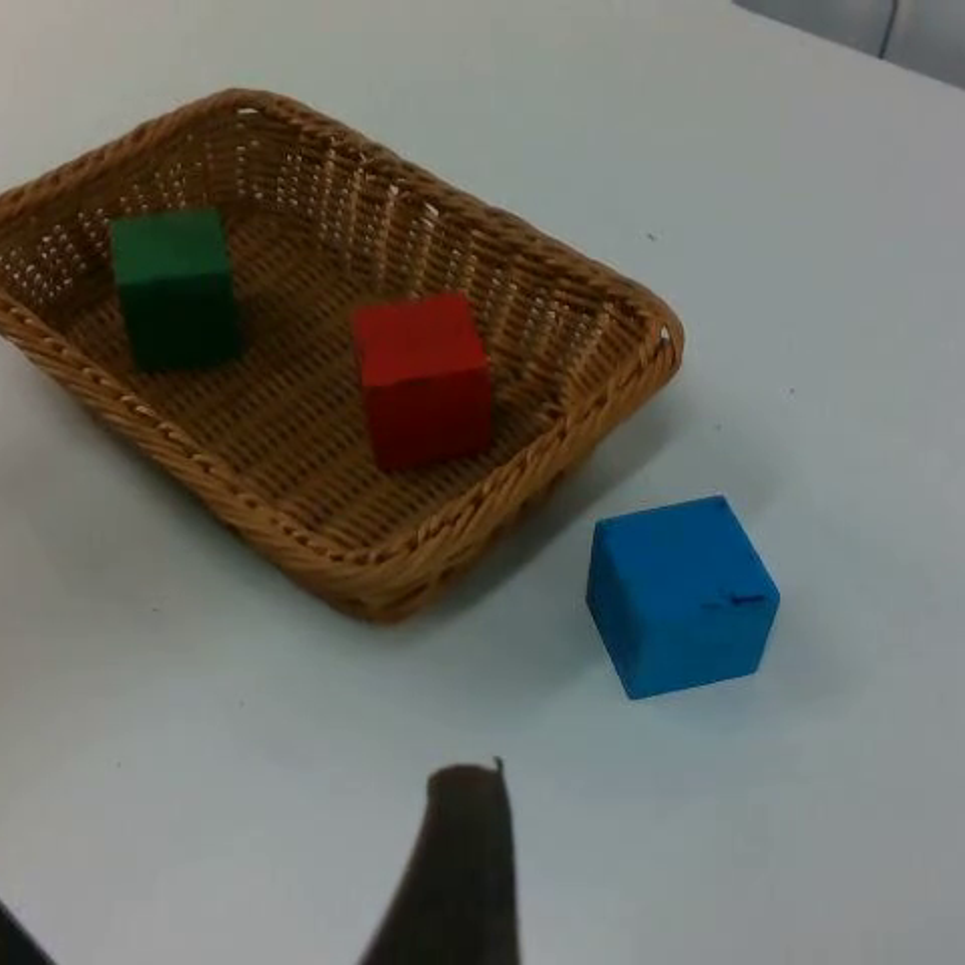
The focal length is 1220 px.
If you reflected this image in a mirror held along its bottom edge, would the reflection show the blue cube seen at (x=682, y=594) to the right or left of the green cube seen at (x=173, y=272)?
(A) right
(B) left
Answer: A
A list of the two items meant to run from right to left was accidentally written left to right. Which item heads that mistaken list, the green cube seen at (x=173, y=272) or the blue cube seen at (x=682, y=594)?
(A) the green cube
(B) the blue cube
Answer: A
